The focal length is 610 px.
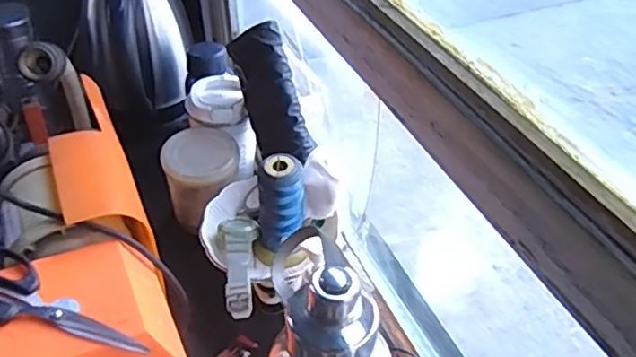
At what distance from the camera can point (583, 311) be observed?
0.986 feet

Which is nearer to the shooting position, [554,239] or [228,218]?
[554,239]

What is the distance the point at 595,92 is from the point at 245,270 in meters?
1.947

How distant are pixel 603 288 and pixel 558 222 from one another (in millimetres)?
36

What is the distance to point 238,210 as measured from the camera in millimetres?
652

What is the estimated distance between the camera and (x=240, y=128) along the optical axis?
2.333ft

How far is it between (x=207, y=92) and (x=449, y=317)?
122.5 centimetres

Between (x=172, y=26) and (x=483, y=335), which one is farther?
(x=483, y=335)

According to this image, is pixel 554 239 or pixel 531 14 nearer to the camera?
pixel 554 239

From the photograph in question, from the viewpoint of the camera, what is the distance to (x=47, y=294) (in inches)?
18.31

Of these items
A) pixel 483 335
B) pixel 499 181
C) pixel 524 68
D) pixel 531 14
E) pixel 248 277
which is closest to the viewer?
pixel 499 181

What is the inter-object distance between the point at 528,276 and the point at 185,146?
48.90 inches

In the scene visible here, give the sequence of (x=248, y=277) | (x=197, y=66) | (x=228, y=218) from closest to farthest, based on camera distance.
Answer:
(x=248, y=277)
(x=228, y=218)
(x=197, y=66)

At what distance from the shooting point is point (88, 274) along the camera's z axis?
18.88 inches

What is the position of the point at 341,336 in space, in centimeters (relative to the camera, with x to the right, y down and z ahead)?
(1.4, 9.2, 35.4)

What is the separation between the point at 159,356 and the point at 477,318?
1364 mm

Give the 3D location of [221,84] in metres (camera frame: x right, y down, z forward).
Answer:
(-0.115, -0.111, 0.724)

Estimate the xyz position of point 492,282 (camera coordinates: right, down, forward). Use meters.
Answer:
(0.486, 0.292, 1.702)

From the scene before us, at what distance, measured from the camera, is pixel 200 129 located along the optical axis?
2.256 ft

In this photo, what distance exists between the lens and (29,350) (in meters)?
0.431

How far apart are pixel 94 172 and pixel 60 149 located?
0.043 meters

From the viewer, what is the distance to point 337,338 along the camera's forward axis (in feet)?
1.161

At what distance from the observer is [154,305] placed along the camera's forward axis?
0.492 meters
